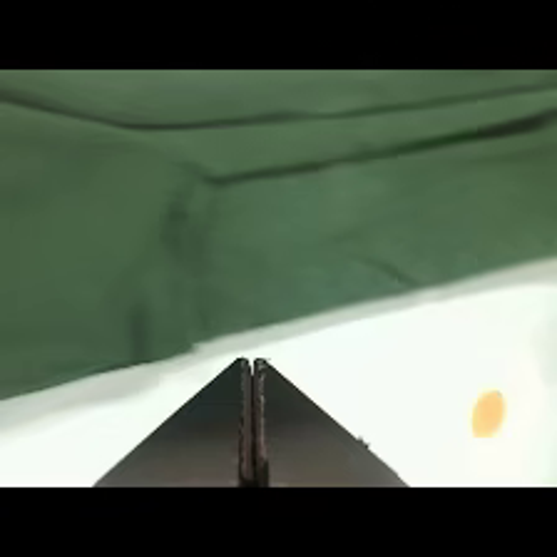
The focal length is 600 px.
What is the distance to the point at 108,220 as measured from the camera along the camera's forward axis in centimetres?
28.1

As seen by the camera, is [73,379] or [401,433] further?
[401,433]

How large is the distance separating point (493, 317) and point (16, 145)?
326 mm

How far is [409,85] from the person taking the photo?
13.91 inches

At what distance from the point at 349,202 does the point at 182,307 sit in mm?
117

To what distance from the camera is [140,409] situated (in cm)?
30.7

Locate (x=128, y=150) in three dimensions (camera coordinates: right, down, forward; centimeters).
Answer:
(-6.2, -6.5, 28.4)

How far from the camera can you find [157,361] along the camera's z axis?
0.301 metres

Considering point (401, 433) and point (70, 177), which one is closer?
point (70, 177)

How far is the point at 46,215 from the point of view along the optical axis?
267mm

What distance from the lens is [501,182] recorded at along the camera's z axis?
394mm

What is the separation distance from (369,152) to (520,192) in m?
0.125

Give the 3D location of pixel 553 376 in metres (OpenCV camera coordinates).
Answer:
(0.224, 0.068, 0.455)

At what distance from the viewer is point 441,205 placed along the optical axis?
0.376 m

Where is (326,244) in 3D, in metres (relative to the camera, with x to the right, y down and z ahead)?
(0.039, -0.025, 0.343)

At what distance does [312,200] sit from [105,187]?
0.381 ft

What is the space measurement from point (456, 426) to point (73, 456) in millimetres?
255

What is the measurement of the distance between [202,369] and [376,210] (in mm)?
139

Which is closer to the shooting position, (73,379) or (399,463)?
(73,379)

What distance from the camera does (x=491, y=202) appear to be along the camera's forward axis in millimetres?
393

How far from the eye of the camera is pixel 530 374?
44.3 cm
